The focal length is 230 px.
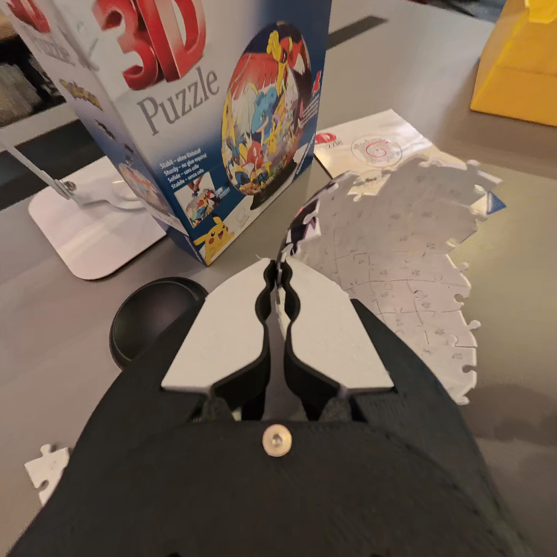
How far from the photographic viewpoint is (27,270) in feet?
0.779

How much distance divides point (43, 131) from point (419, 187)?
0.508 m

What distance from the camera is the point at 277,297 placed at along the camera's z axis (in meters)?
0.126

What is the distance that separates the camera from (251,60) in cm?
14.8

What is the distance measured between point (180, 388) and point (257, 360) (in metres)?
0.022

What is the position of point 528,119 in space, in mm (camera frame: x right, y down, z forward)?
(339, -216, 317)

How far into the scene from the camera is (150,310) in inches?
7.89

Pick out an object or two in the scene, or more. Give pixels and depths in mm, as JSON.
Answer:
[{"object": "half-built puzzle ball", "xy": [392, 271], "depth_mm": 167}]

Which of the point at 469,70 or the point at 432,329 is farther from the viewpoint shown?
the point at 469,70

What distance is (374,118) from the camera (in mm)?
336

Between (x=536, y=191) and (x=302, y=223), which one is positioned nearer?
(x=302, y=223)

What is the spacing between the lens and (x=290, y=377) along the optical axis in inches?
2.88

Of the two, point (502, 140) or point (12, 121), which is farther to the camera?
point (12, 121)

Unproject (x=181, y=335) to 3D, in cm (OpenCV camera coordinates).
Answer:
(-3.3, 1.9, 7.8)

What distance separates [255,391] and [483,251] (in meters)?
0.269

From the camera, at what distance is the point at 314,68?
0.203m

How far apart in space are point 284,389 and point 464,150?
0.364 m

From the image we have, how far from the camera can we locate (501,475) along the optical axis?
0.153 meters
